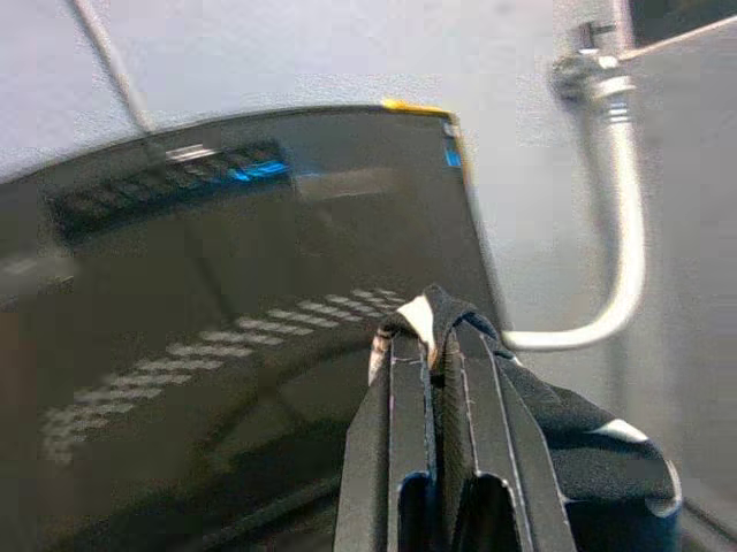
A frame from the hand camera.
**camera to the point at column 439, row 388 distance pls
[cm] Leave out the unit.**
8.9

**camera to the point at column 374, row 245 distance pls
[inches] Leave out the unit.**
13.5

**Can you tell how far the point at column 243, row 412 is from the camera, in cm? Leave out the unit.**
32.4

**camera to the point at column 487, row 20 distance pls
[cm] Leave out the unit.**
53.7

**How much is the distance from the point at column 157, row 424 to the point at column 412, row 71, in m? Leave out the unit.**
0.430

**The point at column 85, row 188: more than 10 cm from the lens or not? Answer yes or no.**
Yes.

